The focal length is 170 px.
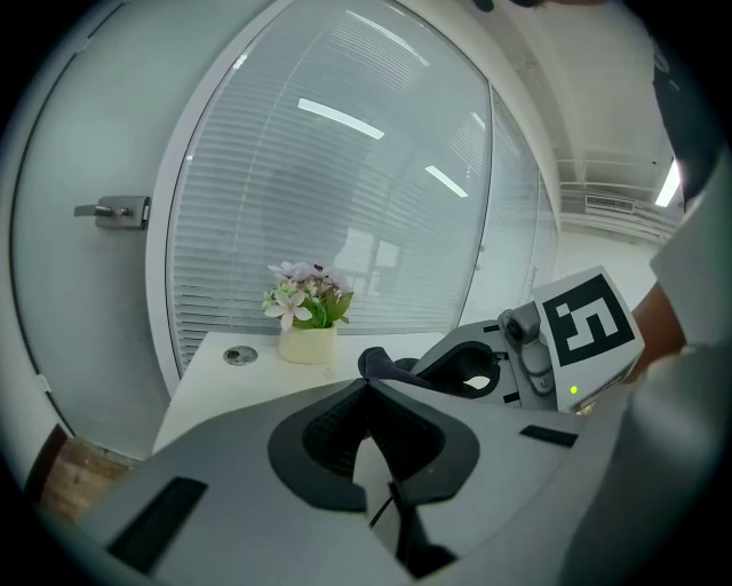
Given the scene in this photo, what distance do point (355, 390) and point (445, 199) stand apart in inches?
27.13

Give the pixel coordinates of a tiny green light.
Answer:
(572,390)

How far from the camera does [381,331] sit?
57.5cm

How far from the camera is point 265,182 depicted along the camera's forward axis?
318 mm

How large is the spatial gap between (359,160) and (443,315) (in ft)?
2.134

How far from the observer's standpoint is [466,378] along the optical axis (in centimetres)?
17.2

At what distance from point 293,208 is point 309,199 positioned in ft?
0.146

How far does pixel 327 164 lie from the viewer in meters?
0.364

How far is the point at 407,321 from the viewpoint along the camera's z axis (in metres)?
0.621

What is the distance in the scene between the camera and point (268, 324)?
1.322ft

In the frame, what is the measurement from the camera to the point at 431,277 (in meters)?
0.622

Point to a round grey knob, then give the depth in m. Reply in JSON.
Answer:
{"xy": [240, 356], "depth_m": 0.281}

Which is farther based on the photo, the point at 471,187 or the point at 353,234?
the point at 471,187

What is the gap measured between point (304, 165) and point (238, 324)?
0.418 metres

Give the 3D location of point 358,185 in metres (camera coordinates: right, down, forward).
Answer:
(-0.020, -0.290, 0.415)

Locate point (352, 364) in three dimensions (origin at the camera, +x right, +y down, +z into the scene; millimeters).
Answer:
(-29, 152, 362)

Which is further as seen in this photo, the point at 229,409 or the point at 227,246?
the point at 227,246

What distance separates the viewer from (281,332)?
1.054 feet

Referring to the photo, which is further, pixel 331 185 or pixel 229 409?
pixel 331 185
